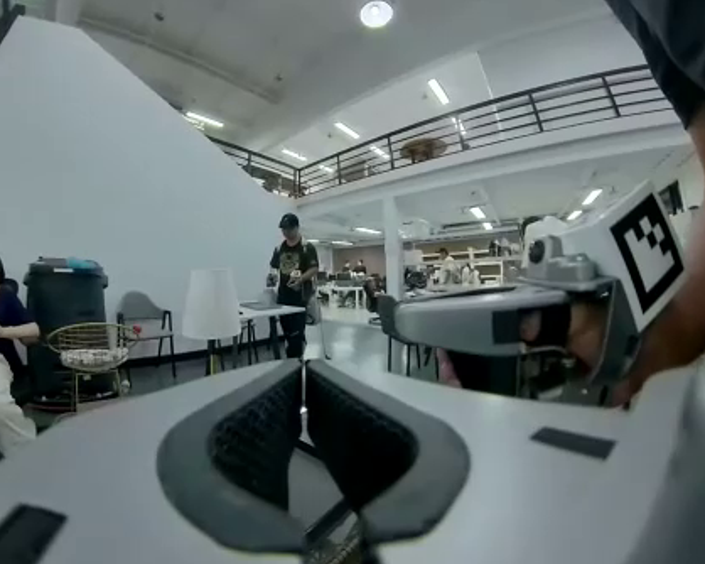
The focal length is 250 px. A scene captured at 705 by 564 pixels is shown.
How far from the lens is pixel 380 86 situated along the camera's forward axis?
15.964 feet

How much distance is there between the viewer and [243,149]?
14.851 feet

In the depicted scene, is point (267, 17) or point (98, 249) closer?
point (98, 249)

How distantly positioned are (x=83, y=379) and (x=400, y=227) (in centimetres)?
456.2

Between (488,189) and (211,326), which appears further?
(488,189)

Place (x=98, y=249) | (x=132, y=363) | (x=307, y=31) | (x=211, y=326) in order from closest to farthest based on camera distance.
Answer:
(x=211, y=326), (x=98, y=249), (x=132, y=363), (x=307, y=31)

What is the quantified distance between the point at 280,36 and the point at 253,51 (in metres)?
0.784

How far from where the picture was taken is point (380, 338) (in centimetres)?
417.1

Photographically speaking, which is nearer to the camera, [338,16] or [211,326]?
[211,326]

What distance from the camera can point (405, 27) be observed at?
3.572 m

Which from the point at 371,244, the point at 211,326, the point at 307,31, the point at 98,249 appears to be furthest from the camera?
the point at 371,244

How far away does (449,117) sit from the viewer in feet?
13.717

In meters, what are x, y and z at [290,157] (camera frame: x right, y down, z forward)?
(-2.161, -4.570, 8.468)

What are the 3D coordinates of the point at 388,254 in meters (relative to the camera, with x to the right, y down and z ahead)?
(0.633, -0.472, 4.468)

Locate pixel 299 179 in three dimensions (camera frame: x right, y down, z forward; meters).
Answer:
(-1.269, -2.538, 5.901)

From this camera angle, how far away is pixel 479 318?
0.144 metres

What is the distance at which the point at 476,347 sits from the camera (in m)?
0.145

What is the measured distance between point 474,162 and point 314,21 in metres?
4.236

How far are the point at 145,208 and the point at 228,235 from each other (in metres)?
1.075

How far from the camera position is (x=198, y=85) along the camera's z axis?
15.069 feet

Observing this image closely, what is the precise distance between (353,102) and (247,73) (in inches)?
111.94

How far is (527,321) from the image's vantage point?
13.9 centimetres

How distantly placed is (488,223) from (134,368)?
24.916 feet
